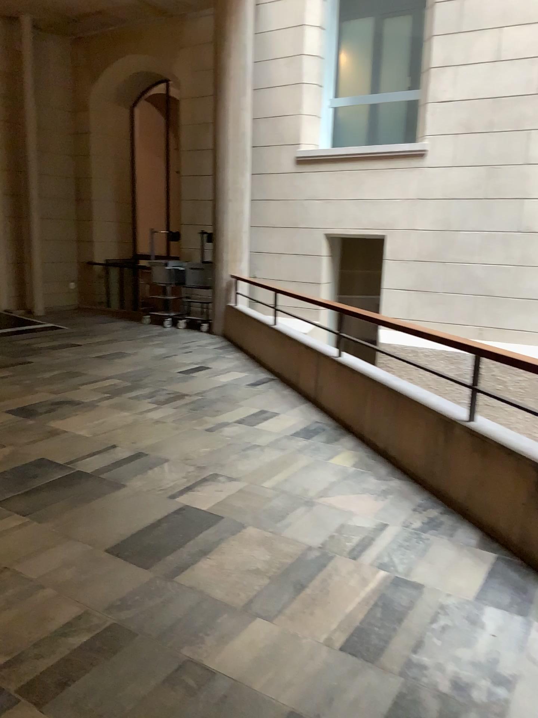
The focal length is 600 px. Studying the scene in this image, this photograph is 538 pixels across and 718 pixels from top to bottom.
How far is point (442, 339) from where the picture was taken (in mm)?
3457

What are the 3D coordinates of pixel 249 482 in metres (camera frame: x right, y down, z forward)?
(-0.13, 0.77, 3.67)

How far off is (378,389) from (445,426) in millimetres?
851

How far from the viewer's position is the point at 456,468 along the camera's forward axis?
133 inches

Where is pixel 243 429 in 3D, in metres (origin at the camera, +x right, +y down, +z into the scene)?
(-0.20, 0.56, 4.63)

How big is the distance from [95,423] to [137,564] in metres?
2.12

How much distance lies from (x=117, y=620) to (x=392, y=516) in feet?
5.18

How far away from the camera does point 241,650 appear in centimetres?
217

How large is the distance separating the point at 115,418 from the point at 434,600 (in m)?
3.03

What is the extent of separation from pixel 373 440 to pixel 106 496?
1.94 meters

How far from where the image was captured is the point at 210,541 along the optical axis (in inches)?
116

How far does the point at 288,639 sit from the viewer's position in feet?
7.35

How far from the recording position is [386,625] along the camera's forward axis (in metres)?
2.33

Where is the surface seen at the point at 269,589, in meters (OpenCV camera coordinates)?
(0.00, 0.99, 2.56)

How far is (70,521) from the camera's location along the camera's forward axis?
10.2ft

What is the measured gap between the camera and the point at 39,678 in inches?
79.1

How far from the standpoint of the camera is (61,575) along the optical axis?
261cm

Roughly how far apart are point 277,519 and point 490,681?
1376 mm
